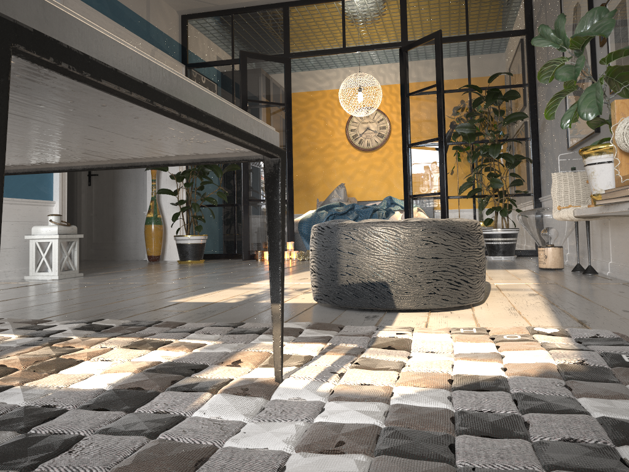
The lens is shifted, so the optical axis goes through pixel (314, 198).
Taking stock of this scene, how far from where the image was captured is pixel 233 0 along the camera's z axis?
6314 mm

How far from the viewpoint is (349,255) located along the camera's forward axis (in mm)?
2030

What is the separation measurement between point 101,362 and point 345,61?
308 inches

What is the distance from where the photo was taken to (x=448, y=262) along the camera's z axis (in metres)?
1.99

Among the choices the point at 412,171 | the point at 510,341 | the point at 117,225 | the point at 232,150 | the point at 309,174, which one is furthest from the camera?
the point at 309,174

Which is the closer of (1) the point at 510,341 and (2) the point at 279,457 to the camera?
(2) the point at 279,457

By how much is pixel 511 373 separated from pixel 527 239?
491cm

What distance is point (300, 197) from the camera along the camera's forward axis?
29.4 ft

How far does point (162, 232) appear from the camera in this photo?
244 inches

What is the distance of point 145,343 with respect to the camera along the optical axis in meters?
1.42

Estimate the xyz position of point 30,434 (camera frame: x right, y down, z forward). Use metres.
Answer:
(-0.42, 0.35, 0.80)

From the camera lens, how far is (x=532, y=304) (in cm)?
216

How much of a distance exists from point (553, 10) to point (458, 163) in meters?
1.76

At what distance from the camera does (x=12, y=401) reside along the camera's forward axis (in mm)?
960

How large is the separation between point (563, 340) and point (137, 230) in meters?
6.26

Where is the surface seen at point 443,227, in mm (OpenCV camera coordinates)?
(476, 106, 2002)

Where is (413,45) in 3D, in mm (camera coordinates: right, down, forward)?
(1065, -1643, 5836)

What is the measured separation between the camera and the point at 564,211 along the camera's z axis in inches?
120

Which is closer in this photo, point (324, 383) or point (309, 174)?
point (324, 383)

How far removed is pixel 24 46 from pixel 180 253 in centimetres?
548

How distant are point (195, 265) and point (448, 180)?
2.80 m

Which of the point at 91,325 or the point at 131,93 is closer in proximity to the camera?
the point at 131,93

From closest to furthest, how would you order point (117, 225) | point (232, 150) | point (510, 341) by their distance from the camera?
1. point (232, 150)
2. point (510, 341)
3. point (117, 225)
